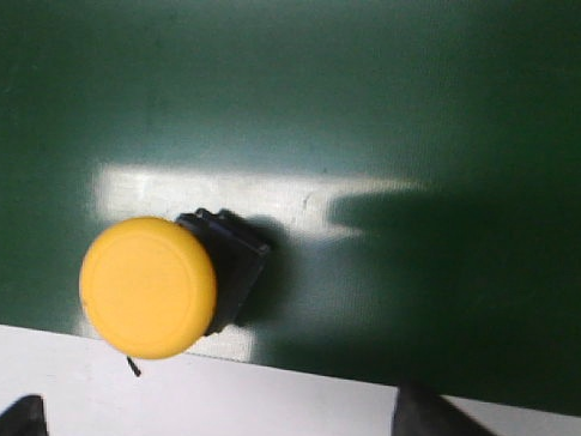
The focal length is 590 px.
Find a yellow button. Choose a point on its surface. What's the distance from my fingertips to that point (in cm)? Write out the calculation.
Where the fingertips would meet: at (230, 435), depth ≈ 11.7 cm
Yellow button: at (149, 280), depth ≈ 14.7 cm
Forward = object depth − fingertip depth = 14.7 − 11.7 = 3.0 cm
Right of the fingertips ≈ -2.0 cm
Down from the fingertips ≈ -3.0 cm
Straight-line distance = √(forward² + right² + down²) = √(3.0² + (-2.0)² + (-3.0)²) = 4.7 cm
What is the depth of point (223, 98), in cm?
21.8
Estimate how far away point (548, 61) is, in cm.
18.5
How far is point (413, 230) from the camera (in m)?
0.201
